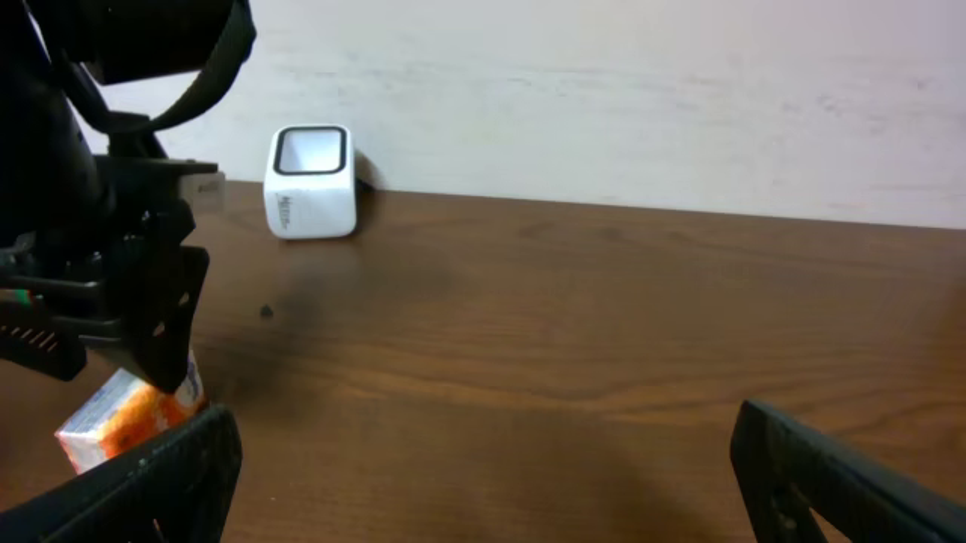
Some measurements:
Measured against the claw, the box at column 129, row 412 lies left.
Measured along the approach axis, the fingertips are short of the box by 11.0 cm.
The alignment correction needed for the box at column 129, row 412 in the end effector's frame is 16.9 cm to the left and 8.8 cm down.
